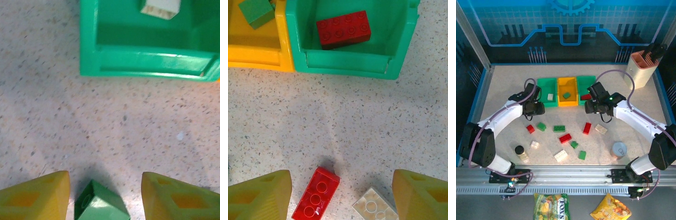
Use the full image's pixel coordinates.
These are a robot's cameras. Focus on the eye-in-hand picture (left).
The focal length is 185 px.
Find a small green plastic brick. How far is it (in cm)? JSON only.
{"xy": [102, 211], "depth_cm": 15.5}
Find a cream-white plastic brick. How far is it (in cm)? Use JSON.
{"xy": [160, 7], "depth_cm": 16.3}
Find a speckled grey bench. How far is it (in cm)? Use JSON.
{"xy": [8, 95], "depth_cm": 16.8}
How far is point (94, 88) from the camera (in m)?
0.179
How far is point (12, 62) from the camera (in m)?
0.167
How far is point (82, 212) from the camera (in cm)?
15.4
